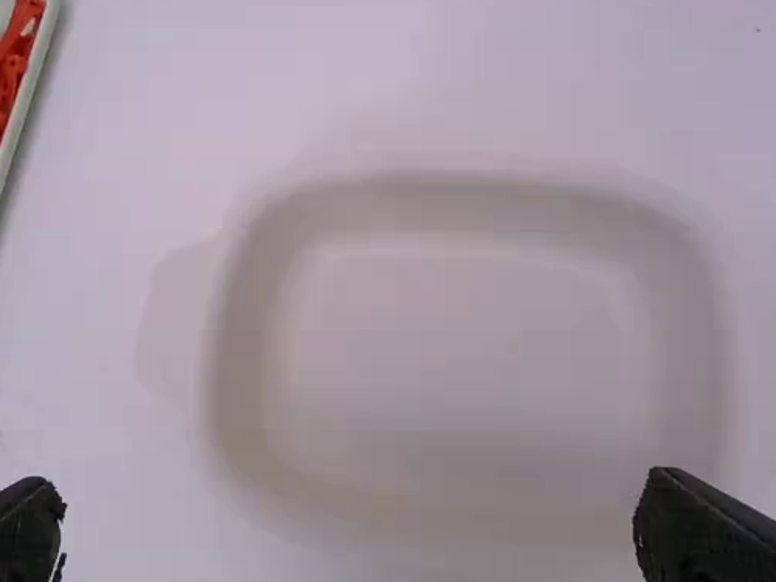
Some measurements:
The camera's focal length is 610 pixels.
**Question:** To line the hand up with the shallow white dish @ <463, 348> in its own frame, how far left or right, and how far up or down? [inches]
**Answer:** right 1.8, down 2.4

